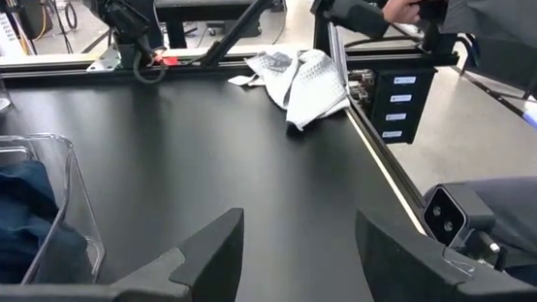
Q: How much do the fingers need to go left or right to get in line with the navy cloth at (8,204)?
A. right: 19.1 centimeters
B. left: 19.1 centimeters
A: B. left: 19.1 centimeters
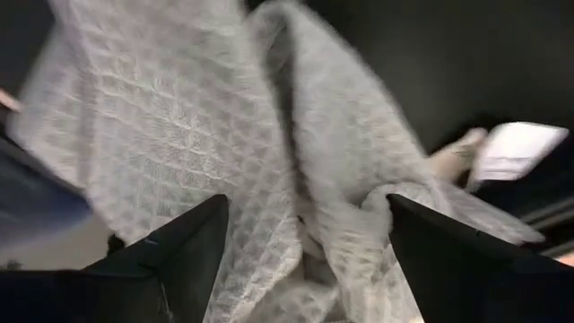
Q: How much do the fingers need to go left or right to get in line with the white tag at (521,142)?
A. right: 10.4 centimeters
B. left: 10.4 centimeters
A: A. right: 10.4 centimeters
